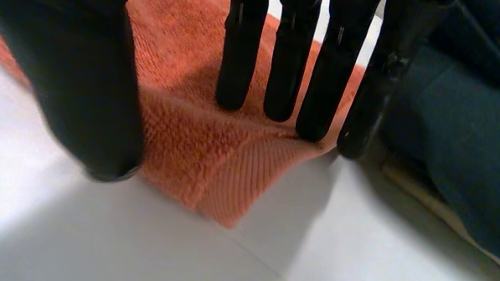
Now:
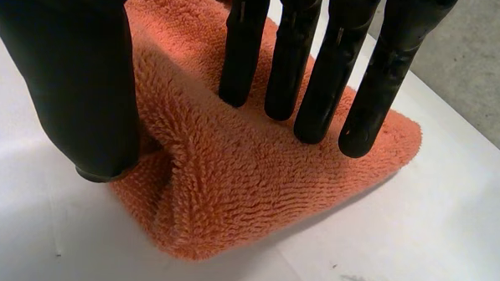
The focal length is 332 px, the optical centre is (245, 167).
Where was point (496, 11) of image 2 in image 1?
out of view
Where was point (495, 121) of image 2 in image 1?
out of view
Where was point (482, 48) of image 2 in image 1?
out of view
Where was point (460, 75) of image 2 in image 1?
out of view
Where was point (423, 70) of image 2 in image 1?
out of view
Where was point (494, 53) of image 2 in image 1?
out of view
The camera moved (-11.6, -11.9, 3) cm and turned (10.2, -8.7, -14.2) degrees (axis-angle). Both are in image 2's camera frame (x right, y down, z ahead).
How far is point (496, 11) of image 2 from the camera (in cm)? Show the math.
Same point in image 1: out of view, so can't triangulate
Depth ≈ 49.1 cm
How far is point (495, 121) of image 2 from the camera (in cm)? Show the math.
Same point in image 1: out of view, so can't triangulate
Depth ≈ 52.0 cm
